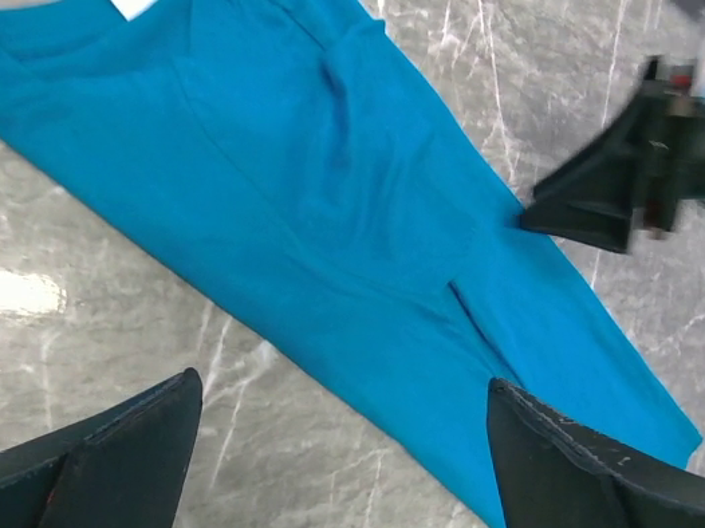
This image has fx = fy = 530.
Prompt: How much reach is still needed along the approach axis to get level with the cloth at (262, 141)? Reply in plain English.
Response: Projected onto the approach axis, the distance from the fingertips to the cloth at (262, 141) comes to 19.6 centimetres.

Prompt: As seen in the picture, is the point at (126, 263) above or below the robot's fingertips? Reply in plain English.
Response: The point at (126, 263) appears above the robot's fingertips in the picture.

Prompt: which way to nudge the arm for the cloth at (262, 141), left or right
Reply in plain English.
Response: The cloth at (262, 141) is positioned to the gripper's left.

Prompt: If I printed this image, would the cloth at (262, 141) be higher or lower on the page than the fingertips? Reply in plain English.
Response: In the image, the cloth at (262, 141) appears higher than the fingertips.

